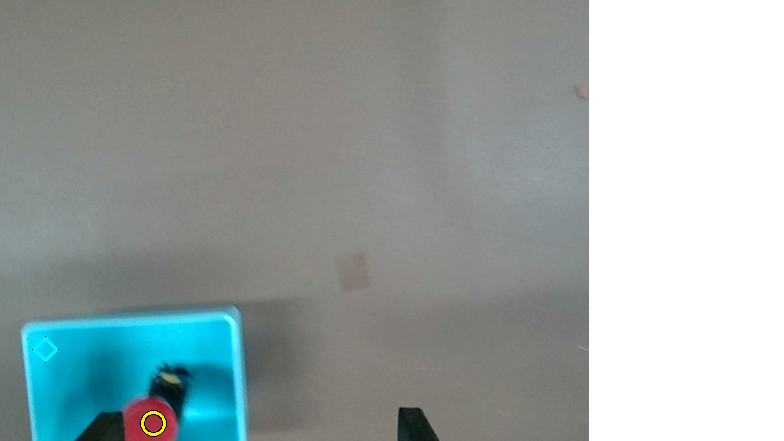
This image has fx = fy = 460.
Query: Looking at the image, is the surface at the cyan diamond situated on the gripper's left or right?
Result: Left.
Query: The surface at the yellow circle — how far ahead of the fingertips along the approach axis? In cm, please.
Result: 12.6 centimeters.
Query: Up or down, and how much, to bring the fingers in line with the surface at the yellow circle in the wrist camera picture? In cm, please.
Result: Down: 6.3 centimeters.
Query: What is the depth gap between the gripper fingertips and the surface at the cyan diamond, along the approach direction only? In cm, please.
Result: 15.6 centimeters.
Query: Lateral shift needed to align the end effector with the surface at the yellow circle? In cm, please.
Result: Left: 8.0 centimeters.
